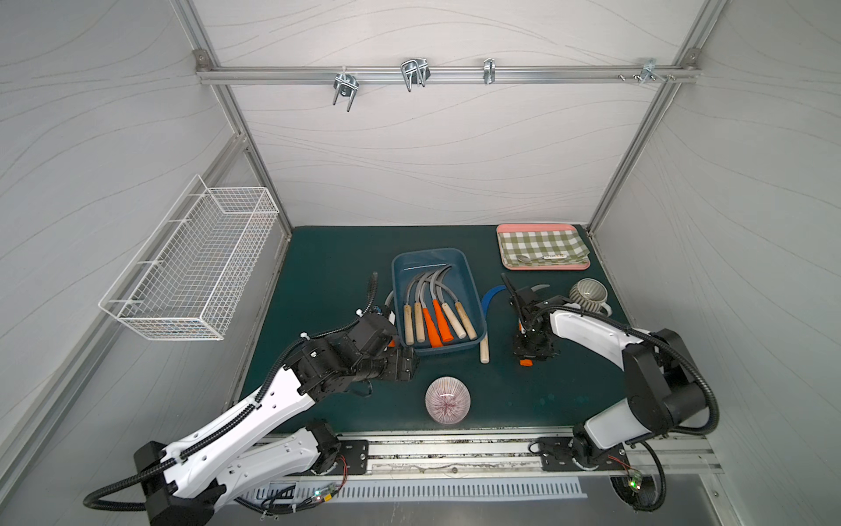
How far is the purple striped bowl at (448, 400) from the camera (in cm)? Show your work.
Physical size: about 11.3 cm
Edges: (431, 416), (464, 383)
Size in the image = sqrt((464 - 431)^2 + (416 - 383)^2) = 47 px
Focal length: about 320 px
Depth = focal length * physical size / size in the image = 320 * 11.3 / 47 = 76.9 cm
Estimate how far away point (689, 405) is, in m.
0.454
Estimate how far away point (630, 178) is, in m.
1.061
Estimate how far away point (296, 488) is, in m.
0.718
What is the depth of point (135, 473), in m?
0.386
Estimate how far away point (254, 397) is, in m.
0.443
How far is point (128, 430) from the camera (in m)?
0.586
